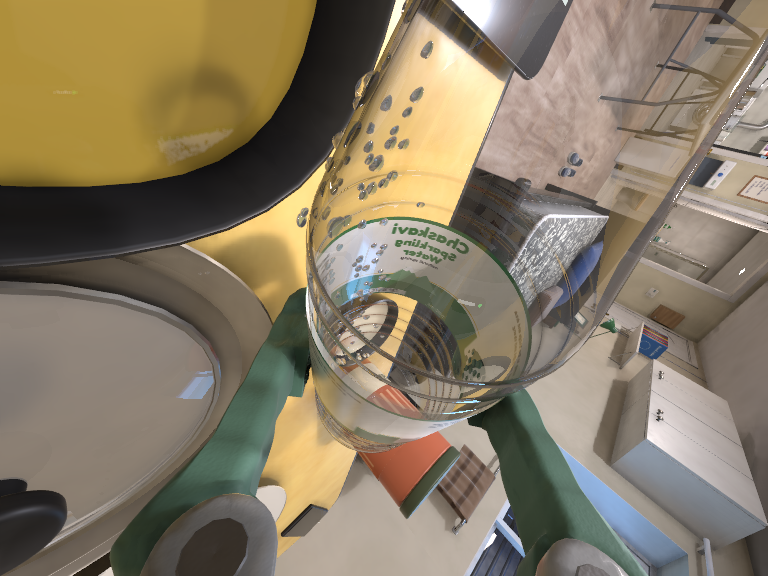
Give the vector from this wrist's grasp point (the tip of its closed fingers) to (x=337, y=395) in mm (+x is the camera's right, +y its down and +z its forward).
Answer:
(-16, 8, -55)

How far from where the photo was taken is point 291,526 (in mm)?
577

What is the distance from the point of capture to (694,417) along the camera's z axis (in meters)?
1.904

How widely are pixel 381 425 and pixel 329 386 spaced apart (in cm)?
1.8

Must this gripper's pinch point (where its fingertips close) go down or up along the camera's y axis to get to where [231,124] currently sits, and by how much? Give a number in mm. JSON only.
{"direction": "up", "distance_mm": 83}

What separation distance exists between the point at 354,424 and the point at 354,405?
2.2 centimetres

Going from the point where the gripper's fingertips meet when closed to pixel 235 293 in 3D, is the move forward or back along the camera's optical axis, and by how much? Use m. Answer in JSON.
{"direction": "forward", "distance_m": 0.050}

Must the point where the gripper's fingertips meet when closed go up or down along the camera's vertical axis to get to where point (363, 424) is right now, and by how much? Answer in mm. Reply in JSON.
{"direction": "down", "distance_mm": 19}

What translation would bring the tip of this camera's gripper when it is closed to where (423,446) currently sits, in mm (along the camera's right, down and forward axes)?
(37, 140, 159)

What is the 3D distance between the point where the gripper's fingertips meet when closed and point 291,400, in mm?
247

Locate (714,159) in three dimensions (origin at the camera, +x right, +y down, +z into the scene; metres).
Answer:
(4.048, -1.574, 3.537)

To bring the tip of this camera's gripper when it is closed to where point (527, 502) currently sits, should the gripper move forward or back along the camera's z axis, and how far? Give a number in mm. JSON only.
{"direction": "back", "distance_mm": 62}

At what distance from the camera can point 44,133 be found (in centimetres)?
8.1

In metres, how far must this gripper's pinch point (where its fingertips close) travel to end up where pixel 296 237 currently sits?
0.117

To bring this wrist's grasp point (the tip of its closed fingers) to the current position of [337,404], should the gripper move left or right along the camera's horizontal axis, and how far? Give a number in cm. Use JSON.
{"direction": "left", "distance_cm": 1.7}

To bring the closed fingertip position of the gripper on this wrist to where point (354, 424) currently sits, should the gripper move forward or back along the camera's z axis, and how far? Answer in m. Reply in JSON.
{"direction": "back", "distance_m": 0.043}

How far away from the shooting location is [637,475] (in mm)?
1639

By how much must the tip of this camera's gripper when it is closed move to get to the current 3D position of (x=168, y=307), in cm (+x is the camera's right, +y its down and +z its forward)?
(-13.0, -1.0, 3.6)

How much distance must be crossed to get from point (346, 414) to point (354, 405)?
0.016m

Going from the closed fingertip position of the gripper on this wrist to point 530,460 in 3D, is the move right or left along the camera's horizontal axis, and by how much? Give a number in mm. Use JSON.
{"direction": "right", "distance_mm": 35}
